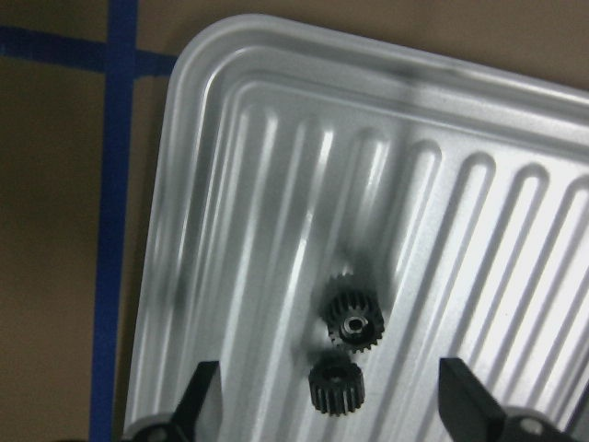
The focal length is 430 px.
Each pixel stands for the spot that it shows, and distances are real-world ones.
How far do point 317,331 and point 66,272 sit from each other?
4.06 inches

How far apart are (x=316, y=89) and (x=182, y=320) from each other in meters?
0.104

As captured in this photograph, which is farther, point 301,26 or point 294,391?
point 294,391

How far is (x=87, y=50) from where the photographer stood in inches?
5.74

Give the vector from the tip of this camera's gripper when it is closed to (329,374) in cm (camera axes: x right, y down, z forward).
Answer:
(0.1, 0.3, 1.1)

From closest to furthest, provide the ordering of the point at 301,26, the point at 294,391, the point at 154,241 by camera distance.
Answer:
1. the point at 301,26
2. the point at 154,241
3. the point at 294,391

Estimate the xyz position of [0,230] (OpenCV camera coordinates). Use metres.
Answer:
(-0.116, 0.005, 0.164)

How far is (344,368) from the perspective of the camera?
17.1 cm

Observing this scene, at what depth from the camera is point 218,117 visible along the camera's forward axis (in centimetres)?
15.0

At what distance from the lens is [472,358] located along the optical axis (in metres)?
0.178

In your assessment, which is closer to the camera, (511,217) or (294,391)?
(511,217)

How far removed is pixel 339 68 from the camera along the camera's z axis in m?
0.145

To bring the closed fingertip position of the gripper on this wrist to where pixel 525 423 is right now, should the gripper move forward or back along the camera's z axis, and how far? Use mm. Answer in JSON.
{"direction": "back", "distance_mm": 54}

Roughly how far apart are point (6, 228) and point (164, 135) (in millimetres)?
77

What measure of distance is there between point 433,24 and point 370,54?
0.025 metres

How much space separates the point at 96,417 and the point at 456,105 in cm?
19.8

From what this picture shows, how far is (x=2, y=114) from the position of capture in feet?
0.498

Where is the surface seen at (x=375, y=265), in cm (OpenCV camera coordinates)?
(3.0, 1.9, 16.6)

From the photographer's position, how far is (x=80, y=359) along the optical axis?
0.592 feet

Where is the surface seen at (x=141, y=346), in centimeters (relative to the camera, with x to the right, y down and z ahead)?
(-6.4, 5.2, 17.1)

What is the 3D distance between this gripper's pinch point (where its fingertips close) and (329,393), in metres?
0.008

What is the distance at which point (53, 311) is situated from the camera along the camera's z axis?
17.4cm

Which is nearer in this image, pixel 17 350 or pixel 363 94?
pixel 363 94

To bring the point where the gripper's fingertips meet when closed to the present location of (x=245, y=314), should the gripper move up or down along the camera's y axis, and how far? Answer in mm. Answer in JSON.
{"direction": "up", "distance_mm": 21}

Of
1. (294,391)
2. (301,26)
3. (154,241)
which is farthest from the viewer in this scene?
(294,391)

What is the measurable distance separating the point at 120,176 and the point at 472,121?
0.425 ft

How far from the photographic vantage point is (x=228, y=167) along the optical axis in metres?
0.155
